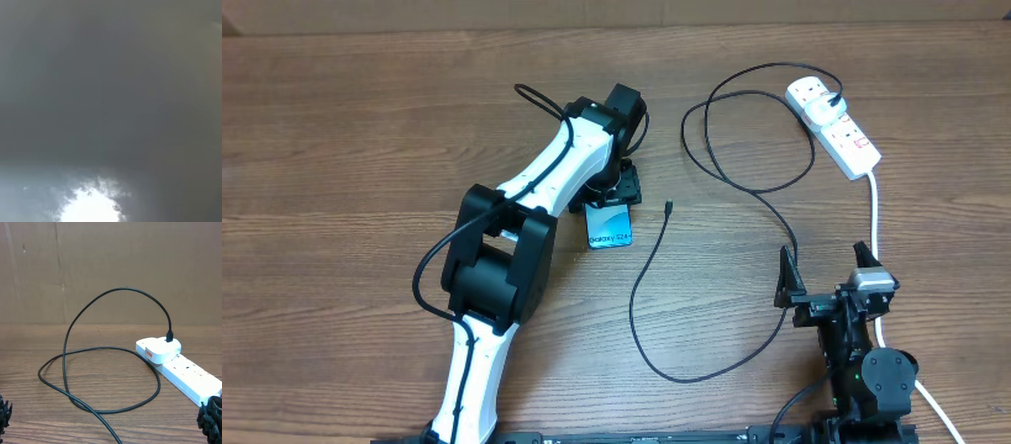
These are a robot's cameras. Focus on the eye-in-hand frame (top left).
1. does the surface at 203,176 sit further than 2 inches away from the lens
Write 1 for yes and 0 for no.
1
2. Give the 3D distance separating the surface at 12,80 and the phone seen at 159,149. Use inches. Use a full sentence.
The Euclidean distance from the surface at 12,80 to the phone seen at 159,149 measures 1.1 inches.
3. How far back from the lens is the phone seen at 159,149 (inches)? Use a full sentence.
The phone seen at 159,149 sits 3.0 inches from the camera.
4. distance camera the surface at 87,121
Use inches. Use a full sentence.
From the look of it, the surface at 87,121 is 3.0 inches from the camera.
5. Determine whether the surface at 173,111 is located at a distance greater than 1 inch from the camera. Write 1 for yes and 0 for no.
1
6. How much distance lies between the surface at 10,96 and the surface at 49,0, point to point (inches)? Use a full sentence.
Measured point to point, the surface at 10,96 and the surface at 49,0 are 0.7 inches apart.
7. Depth reading at the surface at 10,96 (inches)? Use a full sentence.
The surface at 10,96 appears at a camera distance of 3.0 inches.
8. Along the viewing direction, how far away is the surface at 12,80 (inches)? Use a full sentence.
In this image, the depth of the surface at 12,80 is roughly 3.0 inches.
